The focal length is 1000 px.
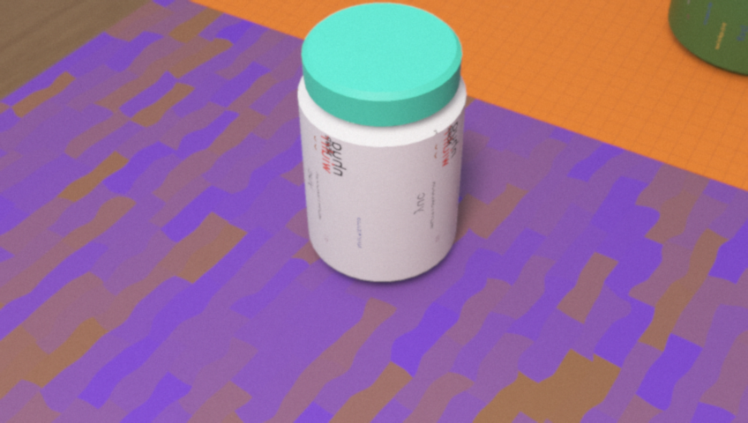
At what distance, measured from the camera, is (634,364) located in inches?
14.55

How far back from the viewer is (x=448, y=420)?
35.3cm

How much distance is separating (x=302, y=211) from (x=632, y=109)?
166 mm

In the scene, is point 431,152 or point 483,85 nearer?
point 431,152

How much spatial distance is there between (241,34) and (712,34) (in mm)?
233

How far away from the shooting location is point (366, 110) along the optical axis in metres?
0.33

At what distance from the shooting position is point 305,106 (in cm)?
35.3

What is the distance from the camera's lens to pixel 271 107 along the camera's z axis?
0.47 metres

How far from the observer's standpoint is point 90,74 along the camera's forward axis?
1.620 ft

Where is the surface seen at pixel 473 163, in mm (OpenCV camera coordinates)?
(44, -21, 447)

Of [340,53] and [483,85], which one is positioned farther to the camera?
[483,85]

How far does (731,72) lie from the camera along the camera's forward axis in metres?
0.49

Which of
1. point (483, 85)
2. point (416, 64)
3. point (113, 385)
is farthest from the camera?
point (483, 85)

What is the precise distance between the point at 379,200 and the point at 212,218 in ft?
0.32

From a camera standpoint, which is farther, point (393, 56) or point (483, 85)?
point (483, 85)

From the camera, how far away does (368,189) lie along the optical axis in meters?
0.36

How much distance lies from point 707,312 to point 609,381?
0.05m

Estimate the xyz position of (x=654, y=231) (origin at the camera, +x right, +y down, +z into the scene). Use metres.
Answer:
(0.117, 0.008, 0.417)

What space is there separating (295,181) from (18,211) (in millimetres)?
119

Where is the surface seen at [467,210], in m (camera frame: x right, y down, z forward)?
(0.040, -0.001, 0.426)

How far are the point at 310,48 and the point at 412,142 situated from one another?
0.159ft

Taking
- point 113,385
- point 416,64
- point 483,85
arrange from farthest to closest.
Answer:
point 483,85 > point 113,385 > point 416,64

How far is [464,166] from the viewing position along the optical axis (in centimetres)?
44.5
